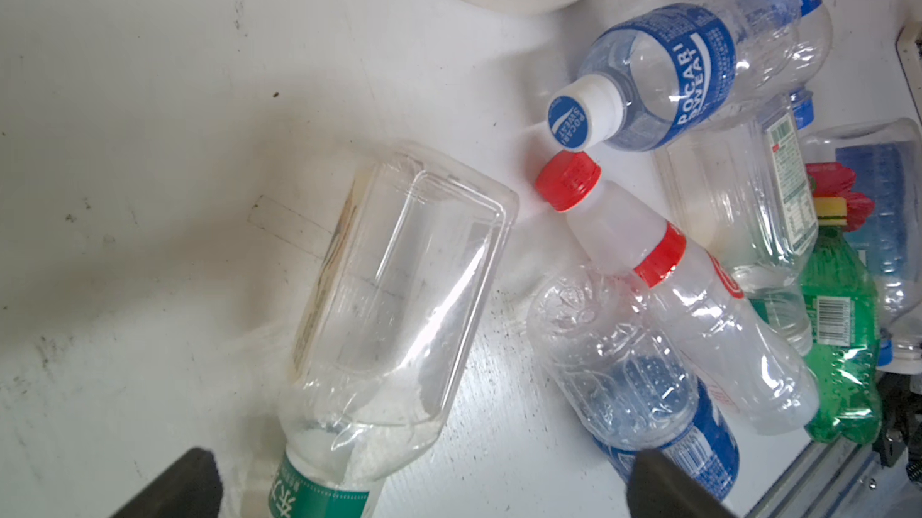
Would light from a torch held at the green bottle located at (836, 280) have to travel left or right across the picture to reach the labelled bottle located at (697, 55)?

Left

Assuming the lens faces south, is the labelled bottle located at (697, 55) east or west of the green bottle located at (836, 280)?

East

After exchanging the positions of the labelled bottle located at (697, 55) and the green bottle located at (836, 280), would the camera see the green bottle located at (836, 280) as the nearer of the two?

Yes

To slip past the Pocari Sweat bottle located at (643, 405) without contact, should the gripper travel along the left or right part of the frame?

Left

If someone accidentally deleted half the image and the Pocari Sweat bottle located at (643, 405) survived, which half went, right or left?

Left

